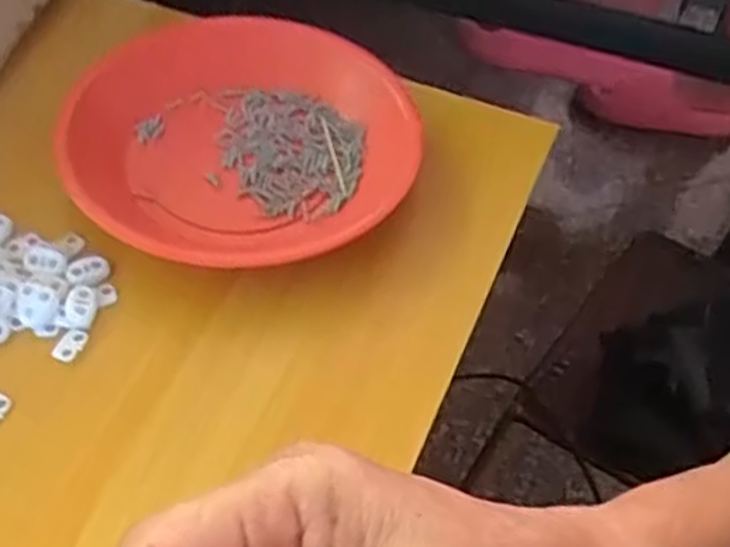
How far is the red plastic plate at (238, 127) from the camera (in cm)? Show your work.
Edge pixels: (55, 143), (424, 143)
True span ≈ 20.8 cm
Span in pixels = 424 - 55 = 369 px
Focal length ≈ 870 px
Depth = focal length × true span / span in pixels = 870 × 20.8 / 369 = 49.0 cm
